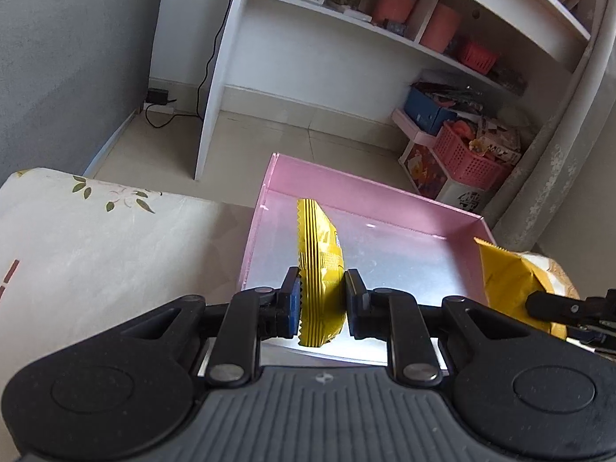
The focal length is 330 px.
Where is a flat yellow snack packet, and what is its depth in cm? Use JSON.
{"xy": [319, 275], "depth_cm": 13.3}
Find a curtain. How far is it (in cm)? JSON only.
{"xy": [591, 98], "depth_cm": 60.2}
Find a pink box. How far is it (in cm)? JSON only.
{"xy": [369, 195], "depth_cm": 32.0}
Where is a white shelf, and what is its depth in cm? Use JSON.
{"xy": [224, 47], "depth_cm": 61.0}
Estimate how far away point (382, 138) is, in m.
1.25
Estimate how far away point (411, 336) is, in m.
0.07
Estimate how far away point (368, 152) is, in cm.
120.1
